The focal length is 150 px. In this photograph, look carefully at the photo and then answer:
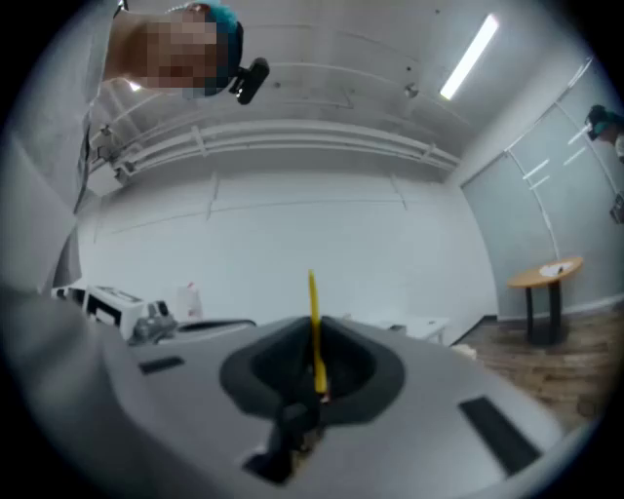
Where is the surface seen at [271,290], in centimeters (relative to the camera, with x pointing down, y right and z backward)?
(41.6, -39.6, -125.4)

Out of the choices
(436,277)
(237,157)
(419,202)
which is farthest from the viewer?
(419,202)

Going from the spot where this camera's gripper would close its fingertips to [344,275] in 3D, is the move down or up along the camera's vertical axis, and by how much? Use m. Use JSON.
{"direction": "down", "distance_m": 0.245}

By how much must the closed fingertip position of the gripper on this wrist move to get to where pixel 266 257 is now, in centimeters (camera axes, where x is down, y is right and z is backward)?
(7.0, -45.5, -123.4)

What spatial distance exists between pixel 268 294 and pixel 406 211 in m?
1.962

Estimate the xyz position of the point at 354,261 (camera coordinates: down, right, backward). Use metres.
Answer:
(0.172, 0.396, -1.450)

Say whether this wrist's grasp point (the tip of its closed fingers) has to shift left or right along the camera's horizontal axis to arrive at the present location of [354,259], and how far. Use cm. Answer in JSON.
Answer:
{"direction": "right", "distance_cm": 40.4}

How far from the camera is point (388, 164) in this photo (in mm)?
2076

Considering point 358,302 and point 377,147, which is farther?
point 377,147

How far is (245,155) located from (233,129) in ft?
2.177

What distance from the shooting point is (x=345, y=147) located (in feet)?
4.990

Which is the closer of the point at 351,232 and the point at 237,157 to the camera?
the point at 351,232

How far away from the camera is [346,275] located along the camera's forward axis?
1394 millimetres

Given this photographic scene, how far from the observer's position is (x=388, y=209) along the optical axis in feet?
5.703

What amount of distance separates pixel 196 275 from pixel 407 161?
3.514 meters

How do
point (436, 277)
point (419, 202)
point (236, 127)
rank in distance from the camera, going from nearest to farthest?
point (236, 127)
point (436, 277)
point (419, 202)

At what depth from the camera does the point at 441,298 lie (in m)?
1.453

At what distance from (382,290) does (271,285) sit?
3.617ft

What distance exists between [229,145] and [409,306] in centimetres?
265.5

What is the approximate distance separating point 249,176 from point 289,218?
2.674ft

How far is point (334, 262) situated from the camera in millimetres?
1417

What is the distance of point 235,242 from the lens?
4.394 ft

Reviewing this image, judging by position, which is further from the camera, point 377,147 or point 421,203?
point 421,203

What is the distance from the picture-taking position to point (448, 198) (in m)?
2.096

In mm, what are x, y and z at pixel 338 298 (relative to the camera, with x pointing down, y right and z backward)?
(506, 219, -1314)

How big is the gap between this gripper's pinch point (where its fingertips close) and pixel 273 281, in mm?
1266

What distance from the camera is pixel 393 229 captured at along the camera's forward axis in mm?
1648
